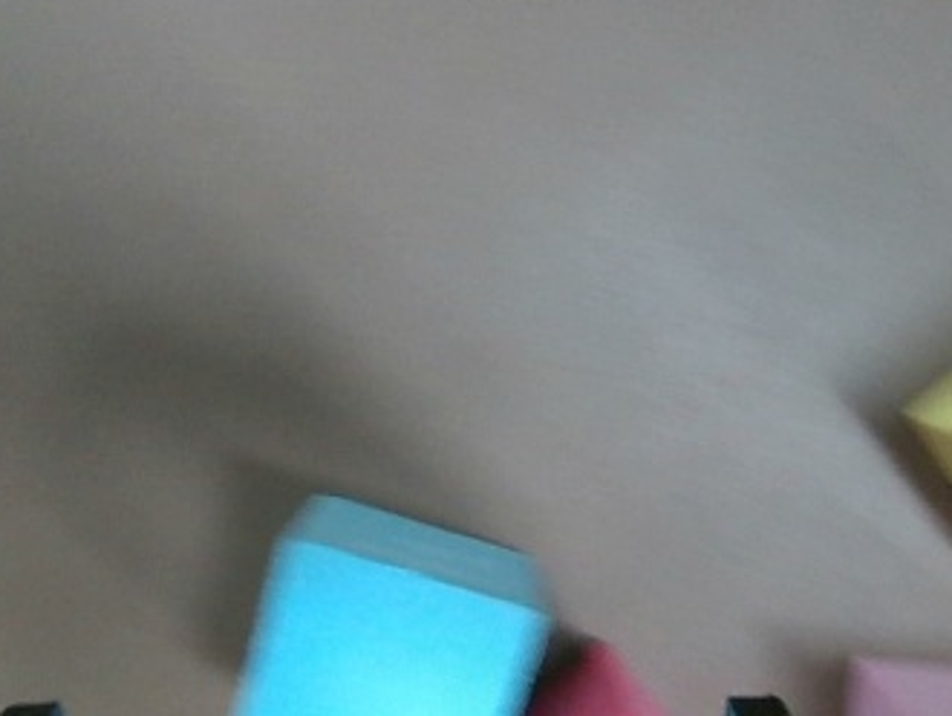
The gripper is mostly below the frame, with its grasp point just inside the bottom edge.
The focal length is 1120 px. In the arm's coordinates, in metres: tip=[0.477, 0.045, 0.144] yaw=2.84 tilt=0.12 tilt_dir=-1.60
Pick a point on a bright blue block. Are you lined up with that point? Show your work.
Bright blue block: at (399, 627)
Spot straight below the gripper: (439, 557)
Offset right in the image ≈ -0.008 m
Offset up in the image ≈ -0.013 m
Image right, in the arm's axes = (cos(yaw), sin(yaw)) = (cos(2.84), sin(2.84)) = (-0.955, 0.297)
Image up, in the arm's axes = (-sin(yaw), cos(yaw)) = (-0.297, -0.955)
Move = offset right * image right + offset up * image up = -0.008 * (-0.955, 0.297) + (-0.013) * (-0.297, -0.955) = (0.012, 0.010) m
New position = tip + move = (0.477, 0.045) + (0.012, 0.010) = (0.489, 0.055) m
Distance to move = sqrt(0.012^2 + 0.010^2) = 0.016 m
Lined up (within 0.02 m)? 0.016 < 0.02, so yes
